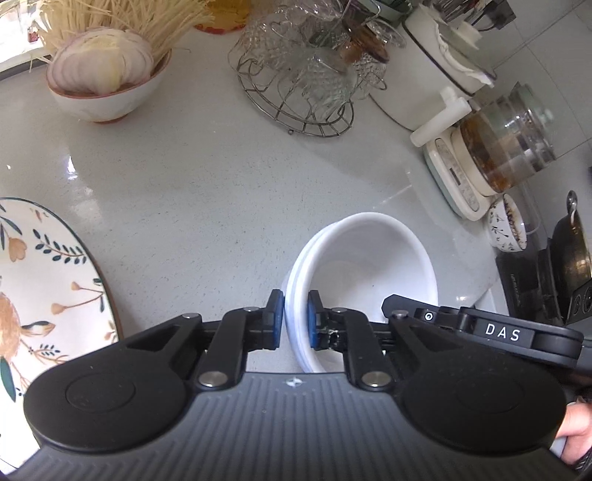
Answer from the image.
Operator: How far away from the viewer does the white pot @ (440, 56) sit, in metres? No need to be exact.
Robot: approximately 0.30 metres
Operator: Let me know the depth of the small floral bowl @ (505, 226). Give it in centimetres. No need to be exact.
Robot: approximately 41 centimetres
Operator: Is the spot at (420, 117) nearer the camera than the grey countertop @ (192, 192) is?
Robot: no
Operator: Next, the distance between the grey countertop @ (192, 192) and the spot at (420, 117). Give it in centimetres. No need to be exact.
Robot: approximately 37 centimetres
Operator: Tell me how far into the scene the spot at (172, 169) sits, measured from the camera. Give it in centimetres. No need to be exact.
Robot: approximately 23 centimetres
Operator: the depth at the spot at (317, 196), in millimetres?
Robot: approximately 292 millimetres
